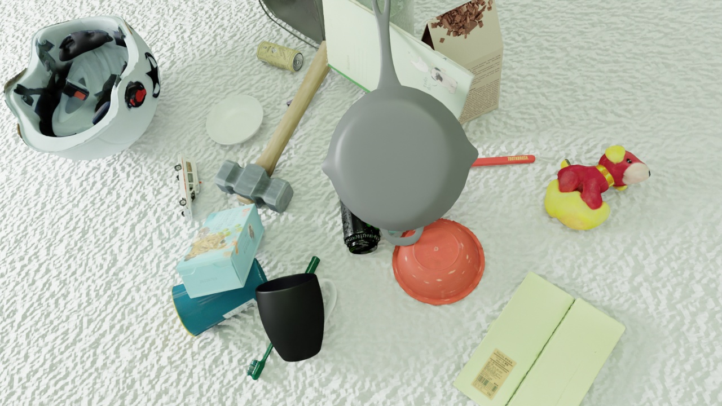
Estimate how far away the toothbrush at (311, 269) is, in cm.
73.3
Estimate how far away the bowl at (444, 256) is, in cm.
71.4
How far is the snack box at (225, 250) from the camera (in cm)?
72.8
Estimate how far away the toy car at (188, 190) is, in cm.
85.5
